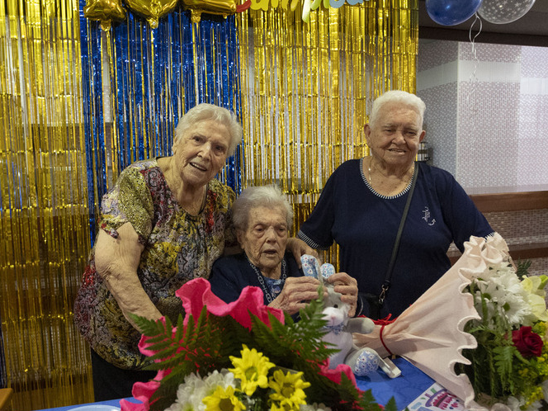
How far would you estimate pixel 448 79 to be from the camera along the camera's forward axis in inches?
197

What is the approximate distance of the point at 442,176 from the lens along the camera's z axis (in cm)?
198

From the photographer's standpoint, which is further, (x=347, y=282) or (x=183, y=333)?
(x=347, y=282)

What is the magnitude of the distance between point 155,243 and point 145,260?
8 cm

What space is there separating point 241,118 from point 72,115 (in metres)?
1.02

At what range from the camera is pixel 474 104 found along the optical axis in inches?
200

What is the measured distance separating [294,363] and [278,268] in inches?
41.1

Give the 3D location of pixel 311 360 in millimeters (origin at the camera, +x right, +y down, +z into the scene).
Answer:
(55, 240, 673)

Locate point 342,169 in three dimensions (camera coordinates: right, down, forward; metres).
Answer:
(0.32, -0.18, 2.06)

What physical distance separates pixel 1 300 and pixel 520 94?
18.7 ft

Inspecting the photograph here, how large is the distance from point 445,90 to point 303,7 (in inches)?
119

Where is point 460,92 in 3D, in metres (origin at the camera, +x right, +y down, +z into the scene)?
(2.07, -1.28, 4.97)

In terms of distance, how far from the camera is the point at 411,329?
4.56ft

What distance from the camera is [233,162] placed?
104 inches

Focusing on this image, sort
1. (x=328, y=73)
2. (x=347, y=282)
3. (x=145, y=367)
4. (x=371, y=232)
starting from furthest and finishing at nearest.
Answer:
(x=328, y=73) > (x=371, y=232) > (x=347, y=282) > (x=145, y=367)

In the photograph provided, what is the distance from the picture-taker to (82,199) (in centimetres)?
234

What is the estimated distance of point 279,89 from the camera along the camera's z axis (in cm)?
273

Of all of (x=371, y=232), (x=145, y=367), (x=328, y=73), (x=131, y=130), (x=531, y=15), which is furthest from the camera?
(x=531, y=15)

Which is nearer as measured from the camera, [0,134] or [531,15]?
[0,134]

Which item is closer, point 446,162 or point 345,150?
point 345,150

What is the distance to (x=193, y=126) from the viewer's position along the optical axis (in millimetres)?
1580

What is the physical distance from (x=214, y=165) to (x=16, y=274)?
150 cm

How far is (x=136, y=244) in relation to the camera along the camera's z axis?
57.7 inches
